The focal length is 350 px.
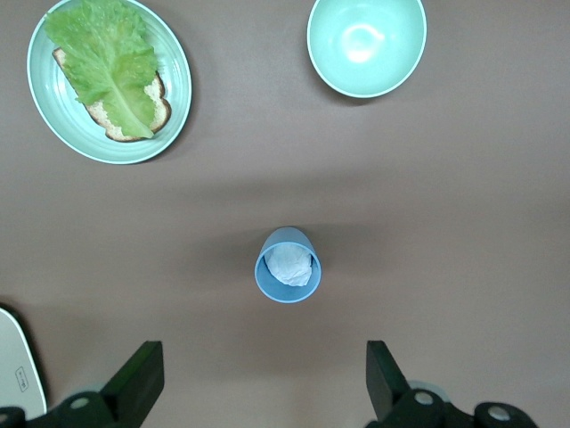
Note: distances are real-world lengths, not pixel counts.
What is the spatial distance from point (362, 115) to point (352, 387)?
0.440 m

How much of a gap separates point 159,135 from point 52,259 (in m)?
0.257

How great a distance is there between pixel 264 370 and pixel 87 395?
504 millimetres

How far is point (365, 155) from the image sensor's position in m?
0.477

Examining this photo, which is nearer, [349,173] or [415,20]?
[415,20]

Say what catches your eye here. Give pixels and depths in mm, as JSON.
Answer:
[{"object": "greyer cup", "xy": [288, 265], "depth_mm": 459}]

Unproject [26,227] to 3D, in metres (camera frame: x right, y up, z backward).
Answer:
(-0.381, -0.015, -0.499)

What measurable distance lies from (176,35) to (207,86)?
0.072 metres

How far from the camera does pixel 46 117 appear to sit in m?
0.435

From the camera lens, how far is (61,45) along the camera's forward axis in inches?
16.09

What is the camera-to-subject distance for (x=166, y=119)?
0.447 meters

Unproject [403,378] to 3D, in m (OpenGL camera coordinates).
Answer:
(0.040, -0.055, -0.118)

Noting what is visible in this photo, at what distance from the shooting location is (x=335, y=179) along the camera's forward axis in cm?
48.6

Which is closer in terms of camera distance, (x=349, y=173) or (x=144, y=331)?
(x=349, y=173)

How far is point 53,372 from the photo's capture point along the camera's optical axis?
0.566 metres

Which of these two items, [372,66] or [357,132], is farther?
[357,132]

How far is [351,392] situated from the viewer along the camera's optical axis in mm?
584

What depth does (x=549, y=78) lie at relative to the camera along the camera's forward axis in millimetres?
452
